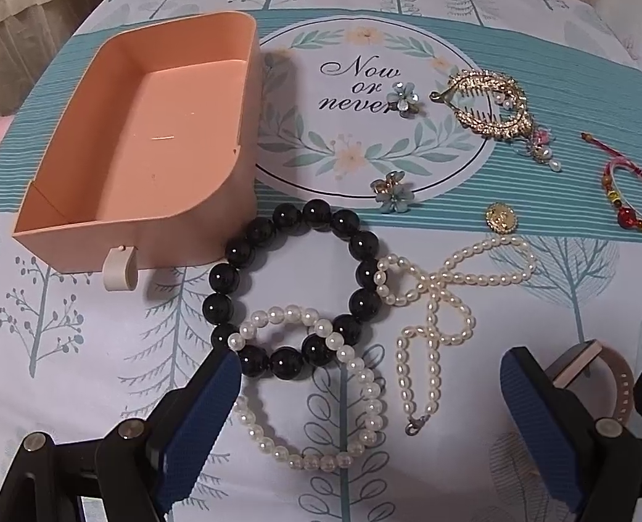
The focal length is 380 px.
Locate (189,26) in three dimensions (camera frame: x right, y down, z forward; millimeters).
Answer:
(-104, -170, 231)

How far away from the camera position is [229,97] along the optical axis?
9.62 inches

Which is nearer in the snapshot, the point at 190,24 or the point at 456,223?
the point at 456,223

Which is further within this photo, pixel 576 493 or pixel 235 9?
pixel 235 9

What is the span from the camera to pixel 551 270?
0.610 ft

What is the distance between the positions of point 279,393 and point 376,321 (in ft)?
0.190

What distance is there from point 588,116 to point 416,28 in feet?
0.554

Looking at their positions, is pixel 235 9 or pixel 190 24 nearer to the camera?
pixel 190 24

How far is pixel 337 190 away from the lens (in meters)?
0.212

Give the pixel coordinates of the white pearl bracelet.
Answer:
(314, 397)

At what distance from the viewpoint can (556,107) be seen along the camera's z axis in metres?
0.241

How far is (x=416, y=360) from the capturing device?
17.2 centimetres

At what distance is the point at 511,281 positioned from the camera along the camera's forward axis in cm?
18.3

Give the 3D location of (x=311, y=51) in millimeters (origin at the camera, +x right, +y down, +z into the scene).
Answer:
(-11, -164, 267)

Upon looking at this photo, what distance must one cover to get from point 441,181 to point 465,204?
20 millimetres

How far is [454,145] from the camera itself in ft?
0.733

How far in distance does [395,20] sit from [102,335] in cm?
33.2

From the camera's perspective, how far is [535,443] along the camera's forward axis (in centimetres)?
7.8
